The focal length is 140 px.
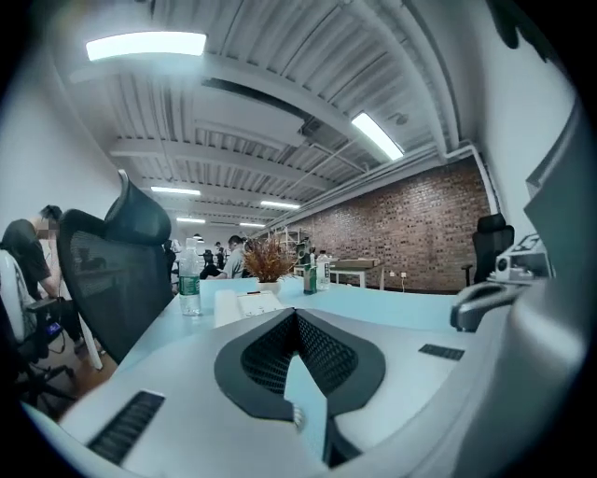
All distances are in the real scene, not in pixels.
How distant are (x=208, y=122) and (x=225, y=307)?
7.954ft

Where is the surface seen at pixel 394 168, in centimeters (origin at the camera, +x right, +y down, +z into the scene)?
(221.1, -164.9, 271.9)

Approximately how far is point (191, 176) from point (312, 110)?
11.692ft

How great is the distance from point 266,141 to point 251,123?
1.550 feet

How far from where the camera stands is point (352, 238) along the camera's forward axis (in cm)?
427.1

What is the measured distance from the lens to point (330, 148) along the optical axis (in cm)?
266.8

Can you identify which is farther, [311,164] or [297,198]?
[297,198]

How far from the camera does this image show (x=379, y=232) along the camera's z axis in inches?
140.71

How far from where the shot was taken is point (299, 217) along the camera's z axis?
18.918ft

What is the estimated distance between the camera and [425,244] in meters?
2.598

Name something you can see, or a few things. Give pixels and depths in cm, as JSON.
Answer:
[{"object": "telephone", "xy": [244, 302], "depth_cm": 31.5}]

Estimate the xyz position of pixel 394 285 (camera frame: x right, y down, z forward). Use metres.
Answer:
(2.441, 1.190, 3.132)

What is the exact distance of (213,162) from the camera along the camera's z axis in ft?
8.028

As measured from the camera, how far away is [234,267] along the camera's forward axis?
1.531 m

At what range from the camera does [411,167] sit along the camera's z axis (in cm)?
257.8

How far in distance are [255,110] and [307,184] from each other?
102.61 inches

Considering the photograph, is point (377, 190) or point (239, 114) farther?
point (377, 190)

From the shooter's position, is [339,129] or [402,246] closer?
[339,129]
